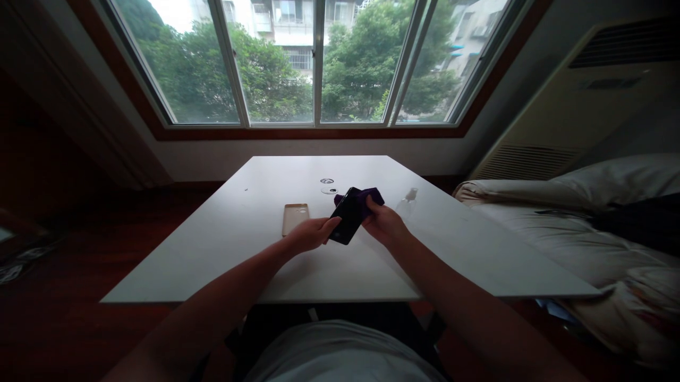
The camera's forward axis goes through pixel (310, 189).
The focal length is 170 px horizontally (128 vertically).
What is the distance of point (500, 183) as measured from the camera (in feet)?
3.980

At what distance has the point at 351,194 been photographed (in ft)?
1.244

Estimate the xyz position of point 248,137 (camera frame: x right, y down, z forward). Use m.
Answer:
(-0.661, -0.742, 1.770)

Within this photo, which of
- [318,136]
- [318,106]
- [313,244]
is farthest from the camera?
[318,136]

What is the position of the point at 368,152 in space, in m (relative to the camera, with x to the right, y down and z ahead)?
(0.675, -0.586, 1.933)

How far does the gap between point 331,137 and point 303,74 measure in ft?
22.294

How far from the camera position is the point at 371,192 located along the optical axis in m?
0.379

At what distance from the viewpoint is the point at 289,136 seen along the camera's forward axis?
1765 millimetres

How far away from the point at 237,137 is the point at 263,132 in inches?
12.00

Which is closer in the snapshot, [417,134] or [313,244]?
[313,244]

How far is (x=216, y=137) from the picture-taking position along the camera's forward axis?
5.806 ft

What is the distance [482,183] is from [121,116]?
314.7 cm

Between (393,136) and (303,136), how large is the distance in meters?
0.978

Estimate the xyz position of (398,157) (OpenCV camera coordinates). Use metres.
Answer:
(1.087, -0.537, 2.057)

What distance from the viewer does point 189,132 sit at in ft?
5.553

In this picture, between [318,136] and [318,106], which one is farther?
[318,136]

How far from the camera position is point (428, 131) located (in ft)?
5.904

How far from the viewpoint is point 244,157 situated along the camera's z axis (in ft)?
6.558

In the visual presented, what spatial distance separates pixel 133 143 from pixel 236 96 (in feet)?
4.238

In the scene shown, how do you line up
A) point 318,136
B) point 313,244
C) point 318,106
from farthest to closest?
1. point 318,136
2. point 318,106
3. point 313,244

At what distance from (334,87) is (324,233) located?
9804 mm

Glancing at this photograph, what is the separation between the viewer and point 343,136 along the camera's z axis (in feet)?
5.659
